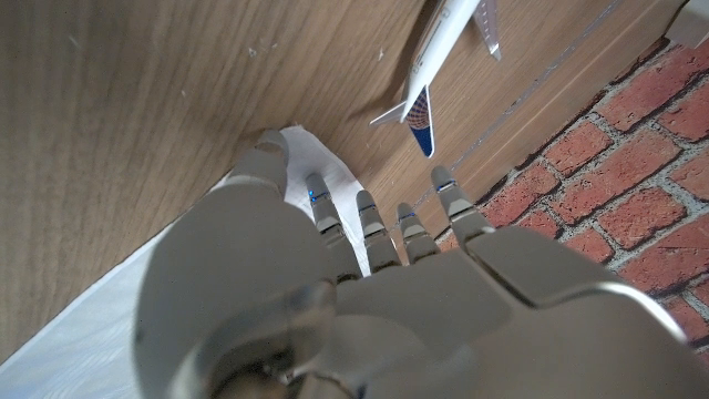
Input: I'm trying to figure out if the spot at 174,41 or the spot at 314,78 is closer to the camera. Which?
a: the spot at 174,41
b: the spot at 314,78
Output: a
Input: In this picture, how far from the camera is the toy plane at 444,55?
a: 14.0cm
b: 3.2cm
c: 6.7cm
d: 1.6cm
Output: a
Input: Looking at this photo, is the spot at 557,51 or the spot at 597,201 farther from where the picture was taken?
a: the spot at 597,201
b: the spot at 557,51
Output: a
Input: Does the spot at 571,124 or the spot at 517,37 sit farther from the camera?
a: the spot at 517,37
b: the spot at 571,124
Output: b
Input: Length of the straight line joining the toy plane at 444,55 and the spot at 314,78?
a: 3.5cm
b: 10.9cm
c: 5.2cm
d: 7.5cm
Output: d
